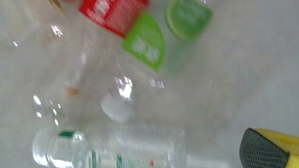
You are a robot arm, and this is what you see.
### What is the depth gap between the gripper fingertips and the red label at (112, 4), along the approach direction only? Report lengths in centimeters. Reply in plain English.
To be level with the red label at (112, 4), the gripper must still advance 15.8 cm.

